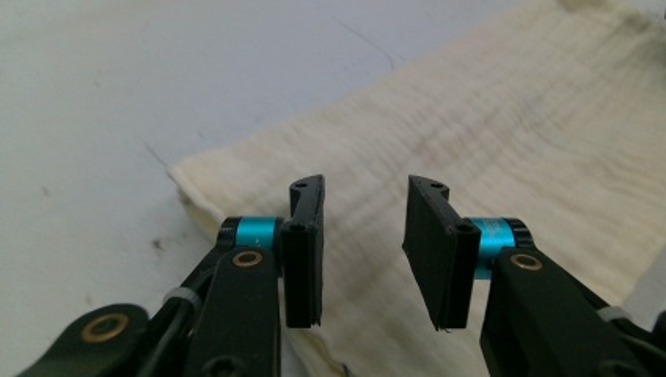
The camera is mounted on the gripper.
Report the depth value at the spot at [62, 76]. approximately 18.4 cm
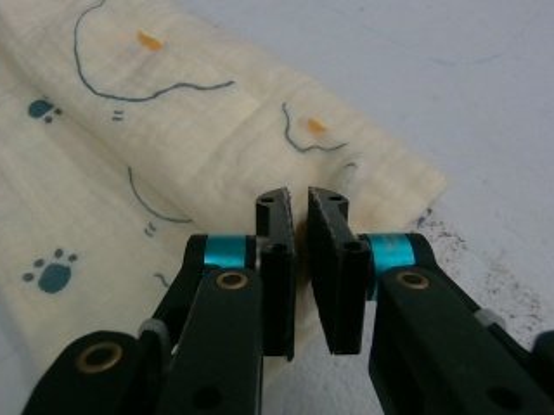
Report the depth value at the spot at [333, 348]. approximately 8.3 cm
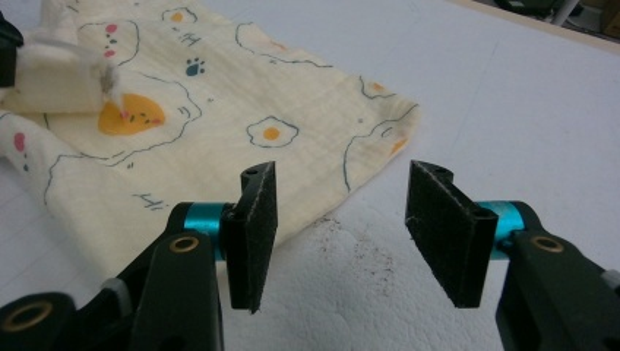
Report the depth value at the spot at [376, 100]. approximately 21.5 cm
